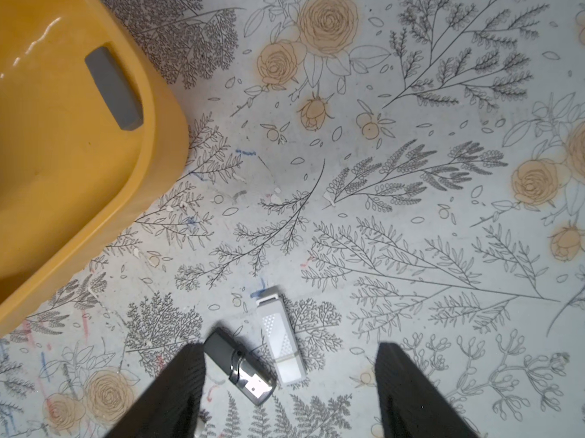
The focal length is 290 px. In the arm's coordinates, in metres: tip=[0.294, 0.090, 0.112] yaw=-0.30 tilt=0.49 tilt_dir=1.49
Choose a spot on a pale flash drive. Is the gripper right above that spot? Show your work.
Pale flash drive: at (286, 356)
Going straight down, the gripper lands at: (309, 276)
Error right in the picture ≈ -0.014 m
Error up in the picture ≈ -0.047 m
Picture right, in the arm's axes = (cos(yaw), sin(yaw)) = (cos(-0.30), sin(-0.30)) = (0.955, -0.296)
Picture up, in the arm's axes = (-sin(yaw), cos(yaw)) = (0.296, 0.955)
Move = error right × picture right + error up × picture up = -0.014 × (0.955, -0.296) + (-0.047) × (0.296, 0.955) = (-0.027, -0.041) m
Target = tip + move = (0.294, 0.090) + (-0.027, -0.041) = (0.267, 0.049) m
Length of the move = √((-0.027)² + (-0.041)²) = 0.049 m
Lined up (within 0.02 m)? 0.049 ≥ 0.02, so no
